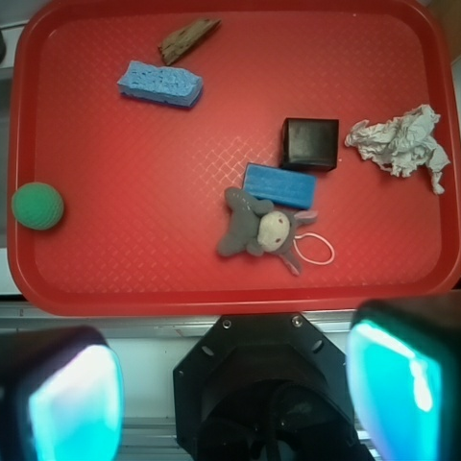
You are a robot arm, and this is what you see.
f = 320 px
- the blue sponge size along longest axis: 6.8 cm
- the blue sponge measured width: 3.0 cm
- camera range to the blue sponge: 26.6 cm
